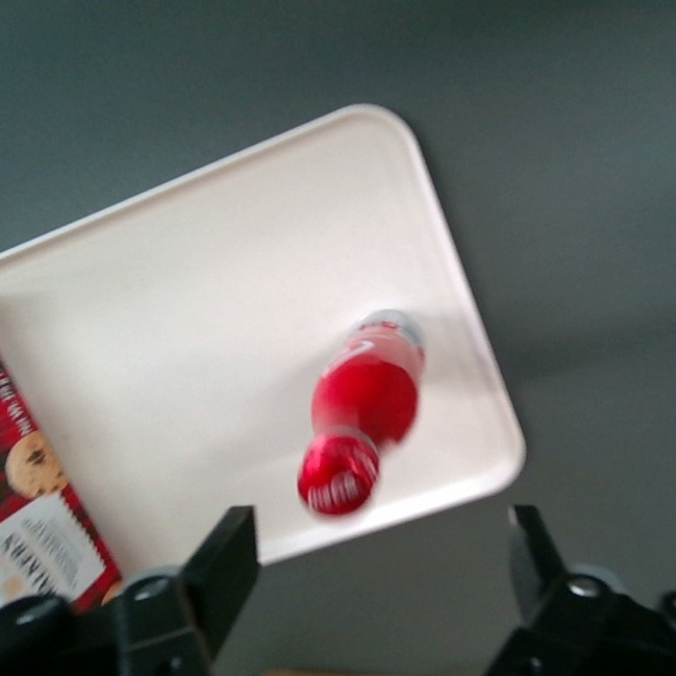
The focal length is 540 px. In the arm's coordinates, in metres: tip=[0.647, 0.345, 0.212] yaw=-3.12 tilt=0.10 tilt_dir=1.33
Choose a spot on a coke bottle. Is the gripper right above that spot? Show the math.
Coke bottle: at (359, 409)
Going straight down, the gripper lands at: (392, 426)
Gap right in the image ~ -0.013 m
Gap up in the image ~ 0.008 m
Image right, in the arm's axes = (cos(yaw), sin(yaw)) = (cos(-3.12), sin(-3.12)) = (-1.000, -0.022)
Image up, in the arm's axes = (-sin(yaw), cos(yaw)) = (0.022, -1.000)
Move = gap right * image right + gap up * image up = -0.013 * (-1.000, -0.022) + 0.008 * (0.022, -1.000) = (0.013, -0.008) m
Target = tip + move = (0.647, 0.345) + (0.013, -0.008) = (0.660, 0.337) m
Length of the move = sqrt(0.013**2 + (-0.008)**2) = 0.015 m
Lined up (within 0.02 m)? 0.015 < 0.02, so yes
